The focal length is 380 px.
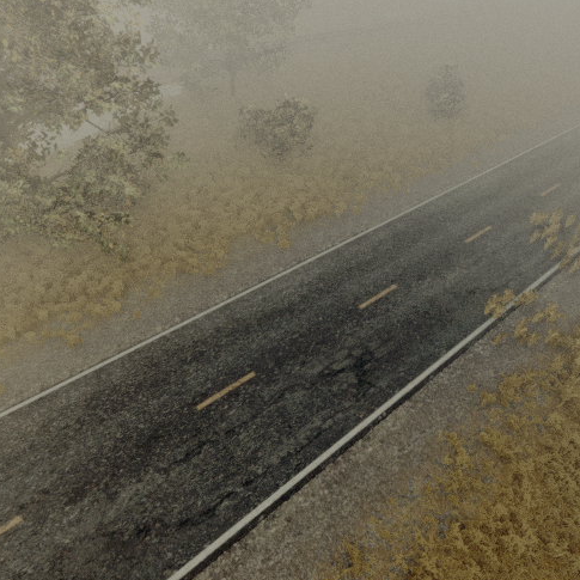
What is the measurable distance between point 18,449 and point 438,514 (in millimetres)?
12353

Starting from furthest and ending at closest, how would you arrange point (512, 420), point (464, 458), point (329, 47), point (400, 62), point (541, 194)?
point (329, 47)
point (400, 62)
point (541, 194)
point (512, 420)
point (464, 458)

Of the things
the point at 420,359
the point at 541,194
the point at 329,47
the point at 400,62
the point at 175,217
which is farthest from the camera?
the point at 329,47

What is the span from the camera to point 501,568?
968 cm

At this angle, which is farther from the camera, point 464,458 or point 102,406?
point 102,406

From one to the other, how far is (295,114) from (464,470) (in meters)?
21.2

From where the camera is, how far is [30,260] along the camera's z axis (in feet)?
57.8

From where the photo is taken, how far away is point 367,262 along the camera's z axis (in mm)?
17712

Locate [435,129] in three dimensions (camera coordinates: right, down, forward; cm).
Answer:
(1090, -1191, 2885)

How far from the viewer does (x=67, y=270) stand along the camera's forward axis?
57.4ft

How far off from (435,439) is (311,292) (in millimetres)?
7318

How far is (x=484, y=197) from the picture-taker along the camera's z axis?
21974 mm

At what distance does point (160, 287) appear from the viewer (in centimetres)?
1662

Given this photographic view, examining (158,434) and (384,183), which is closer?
(158,434)

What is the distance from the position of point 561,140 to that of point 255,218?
24.0 m

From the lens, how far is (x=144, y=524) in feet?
32.7

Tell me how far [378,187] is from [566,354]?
13.1 m

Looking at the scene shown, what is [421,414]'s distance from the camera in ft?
41.4
